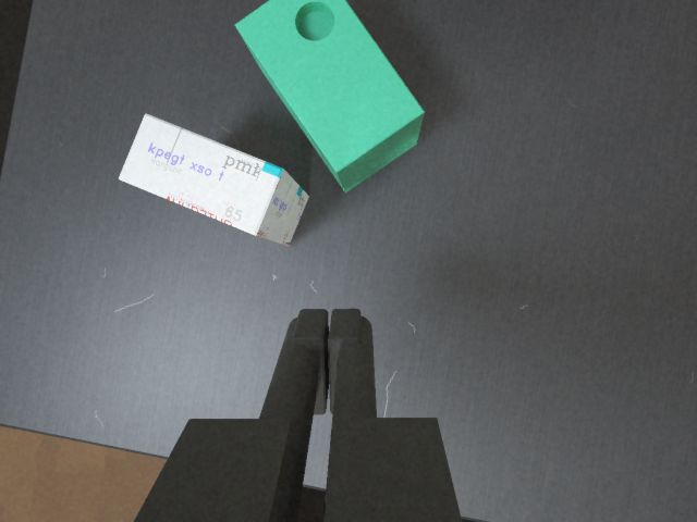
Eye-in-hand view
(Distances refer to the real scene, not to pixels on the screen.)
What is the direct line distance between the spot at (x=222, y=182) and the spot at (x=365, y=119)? Approximately 0.06 metres
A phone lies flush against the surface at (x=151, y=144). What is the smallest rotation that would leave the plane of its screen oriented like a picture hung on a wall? Approximately 90°
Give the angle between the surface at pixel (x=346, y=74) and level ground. Approximately 0°
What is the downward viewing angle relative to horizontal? Approximately 86°
